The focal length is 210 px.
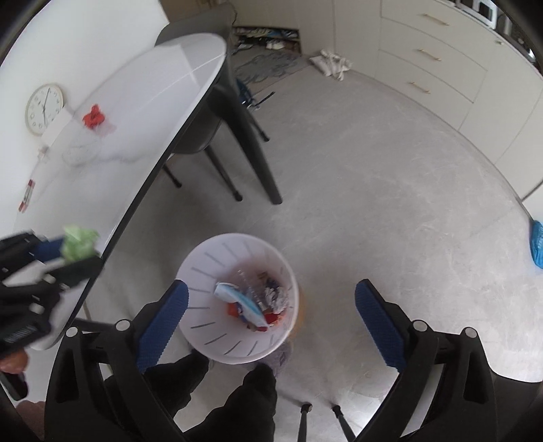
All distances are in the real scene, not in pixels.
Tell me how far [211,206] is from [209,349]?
834mm

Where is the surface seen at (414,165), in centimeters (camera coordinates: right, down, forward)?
(82.7, -33.9, 96.8)

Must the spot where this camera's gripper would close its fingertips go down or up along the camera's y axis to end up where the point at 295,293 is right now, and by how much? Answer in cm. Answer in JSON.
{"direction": "down", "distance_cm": 8.1}

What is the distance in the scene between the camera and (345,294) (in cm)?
80.8

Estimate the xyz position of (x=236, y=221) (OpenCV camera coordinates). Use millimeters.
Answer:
(-171, -14, 1021)

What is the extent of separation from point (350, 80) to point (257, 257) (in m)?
1.647

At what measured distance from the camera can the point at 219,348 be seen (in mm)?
365

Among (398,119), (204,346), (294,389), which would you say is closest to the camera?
(204,346)

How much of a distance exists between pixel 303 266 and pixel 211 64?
0.799m

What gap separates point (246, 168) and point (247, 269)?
0.730 m

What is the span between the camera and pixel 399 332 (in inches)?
2.47

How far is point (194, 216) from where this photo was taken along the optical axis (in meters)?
1.076

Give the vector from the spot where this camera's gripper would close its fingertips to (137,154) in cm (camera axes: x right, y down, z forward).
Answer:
(-18.6, -13.2, 10.8)

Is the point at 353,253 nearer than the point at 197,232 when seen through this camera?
Yes

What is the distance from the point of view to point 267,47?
1757mm

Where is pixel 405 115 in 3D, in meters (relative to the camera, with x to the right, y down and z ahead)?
(0.948, -0.761, 1.109)

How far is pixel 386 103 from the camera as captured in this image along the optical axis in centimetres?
117.5

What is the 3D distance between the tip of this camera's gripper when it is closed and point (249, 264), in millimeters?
409

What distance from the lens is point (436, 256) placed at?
2.545 feet

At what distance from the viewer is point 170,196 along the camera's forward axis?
1165 mm

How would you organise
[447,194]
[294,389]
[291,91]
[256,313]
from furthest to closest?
[291,91] → [447,194] → [294,389] → [256,313]

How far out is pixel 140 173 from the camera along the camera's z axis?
0.221 m

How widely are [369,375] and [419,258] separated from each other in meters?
0.578

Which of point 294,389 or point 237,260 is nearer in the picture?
point 237,260

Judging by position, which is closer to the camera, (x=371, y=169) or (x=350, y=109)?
(x=371, y=169)

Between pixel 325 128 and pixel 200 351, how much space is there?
1.258 meters

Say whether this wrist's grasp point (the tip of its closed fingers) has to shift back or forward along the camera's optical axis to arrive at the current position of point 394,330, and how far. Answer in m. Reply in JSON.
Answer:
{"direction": "back", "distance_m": 0.064}
